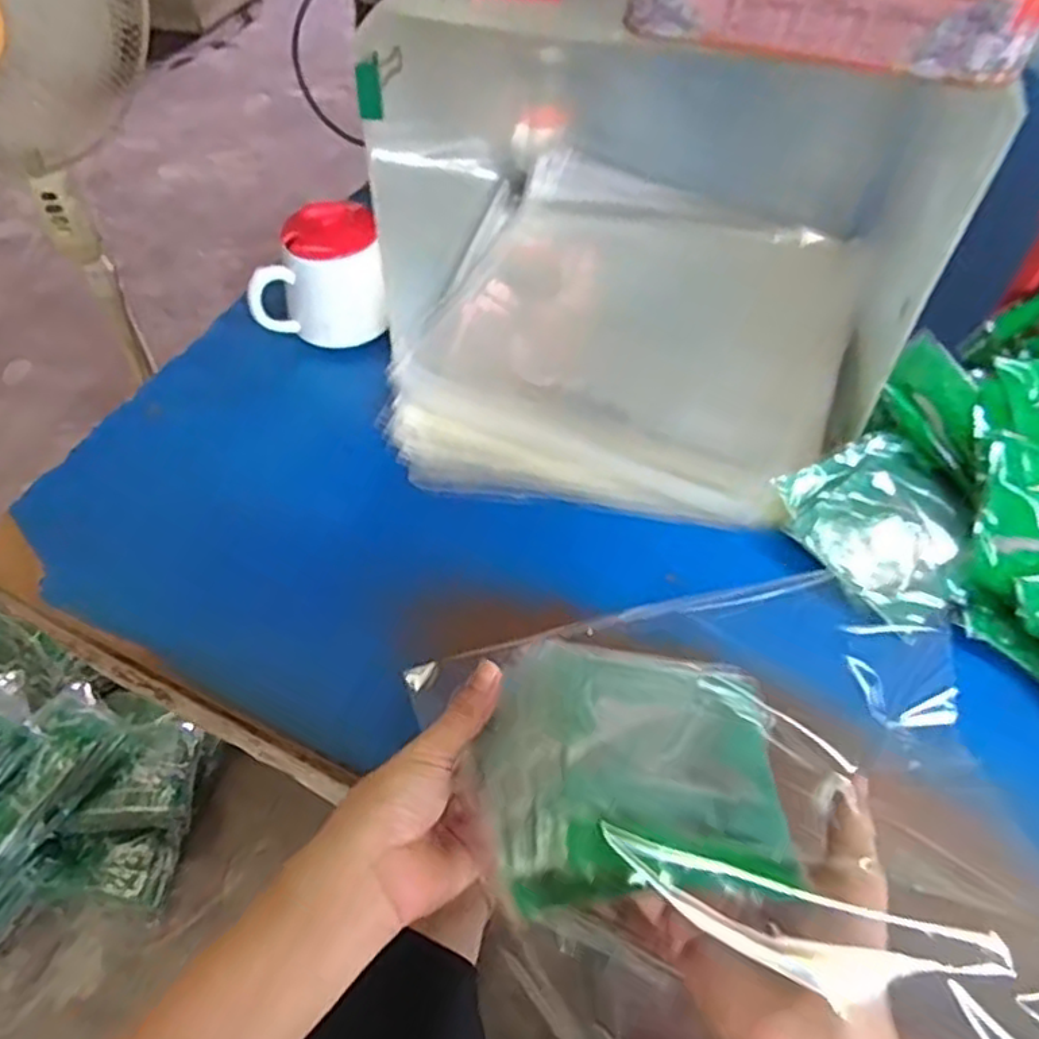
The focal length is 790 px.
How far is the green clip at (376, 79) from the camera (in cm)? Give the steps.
Edges: (376, 51), (376, 121)
Physical size ~ 4.5 cm
Apparent size = 121 - 51 = 70 px
Distance = focal length * physical size / apparent size = 790 * 4.5 / 70 = 50.8 cm
